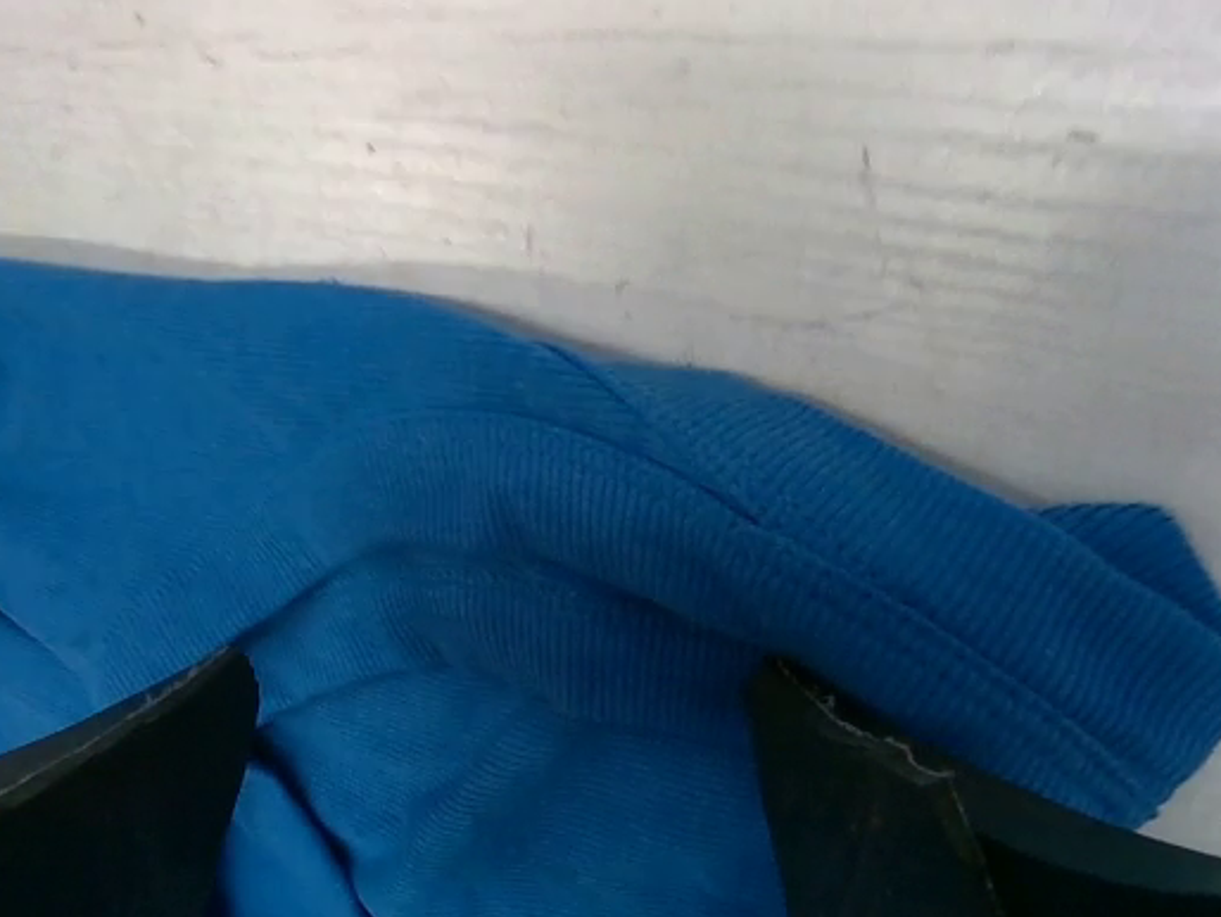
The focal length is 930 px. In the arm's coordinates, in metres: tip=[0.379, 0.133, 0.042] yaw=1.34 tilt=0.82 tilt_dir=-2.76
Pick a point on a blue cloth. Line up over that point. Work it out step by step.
Blue cloth: at (504, 561)
Spot straight below the gripper: (552, 651)
Error right in the picture ≈ -0.009 m
Error up in the picture ≈ 0.014 m
Picture right, in the arm's axes = (cos(yaw), sin(yaw)) = (cos(1.34), sin(1.34)) = (0.229, 0.973)
Picture up, in the arm's axes = (-sin(yaw), cos(yaw)) = (-0.973, 0.229)
Move = error right × picture right + error up × picture up = -0.009 × (0.229, 0.973) + 0.014 × (-0.973, 0.229) = (-0.016, -0.006) m
New position = tip + move = (0.379, 0.133) + (-0.016, -0.006) = (0.363, 0.127) m
Distance to move = √((-0.016)² + (-0.006)²) = 0.017 m
Lined up before moving (within 0.02 m)? 0.017 < 0.02, so yes
